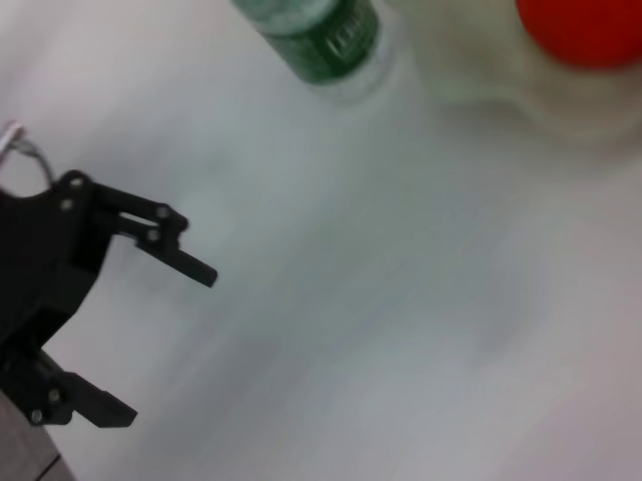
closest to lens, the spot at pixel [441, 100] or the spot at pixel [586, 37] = spot at pixel [586, 37]
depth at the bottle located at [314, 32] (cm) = 30.8
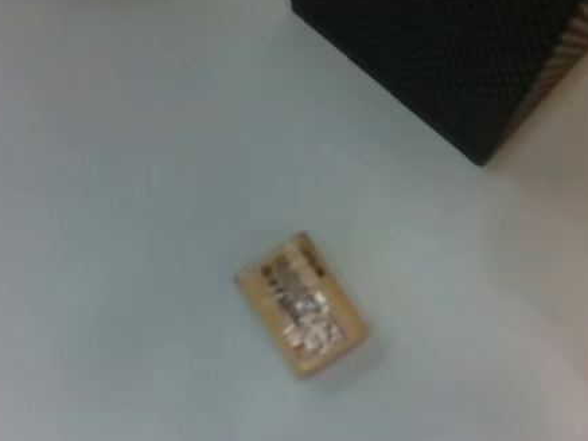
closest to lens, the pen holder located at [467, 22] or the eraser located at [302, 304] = pen holder
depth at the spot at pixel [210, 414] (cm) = 21.2
